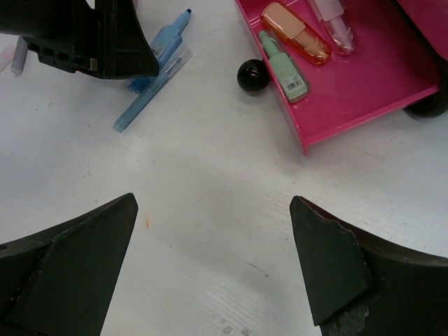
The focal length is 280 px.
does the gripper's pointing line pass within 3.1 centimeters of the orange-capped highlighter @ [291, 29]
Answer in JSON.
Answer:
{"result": false}
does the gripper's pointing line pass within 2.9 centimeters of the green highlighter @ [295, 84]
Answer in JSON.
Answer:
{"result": false}
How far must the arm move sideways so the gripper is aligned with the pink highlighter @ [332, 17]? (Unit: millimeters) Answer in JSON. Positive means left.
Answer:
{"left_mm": -106}
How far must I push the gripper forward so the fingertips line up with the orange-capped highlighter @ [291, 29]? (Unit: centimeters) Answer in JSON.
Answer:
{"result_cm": 19.1}
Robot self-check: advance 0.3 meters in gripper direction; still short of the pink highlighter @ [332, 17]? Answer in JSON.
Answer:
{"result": false}
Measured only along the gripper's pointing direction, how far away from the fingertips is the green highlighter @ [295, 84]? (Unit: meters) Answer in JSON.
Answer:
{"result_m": 0.136}
